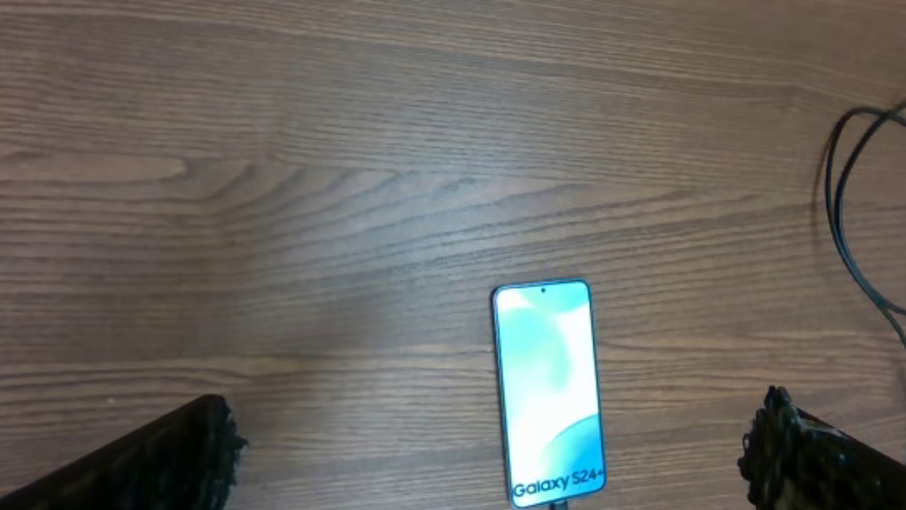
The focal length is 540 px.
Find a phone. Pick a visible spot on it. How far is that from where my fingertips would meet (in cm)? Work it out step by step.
Where the fingertips would meet: pixel (496, 427), depth ~ 9.5 cm
Phone: pixel (543, 315), depth ~ 39.6 cm
Forward = object depth - fingertip depth = 39.6 - 9.5 = 30.1 cm
Right of the fingertips ~ 3.1 cm
Down from the fingertips ~ 2.5 cm
Straight-line distance = sqrt(forward**2 + right**2 + down**2) = sqrt(30.1**2 + 3.1**2 + 2.5**2) = 30.4 cm
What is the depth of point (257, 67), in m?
0.353
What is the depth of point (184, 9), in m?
0.341
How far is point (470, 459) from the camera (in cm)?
38.1
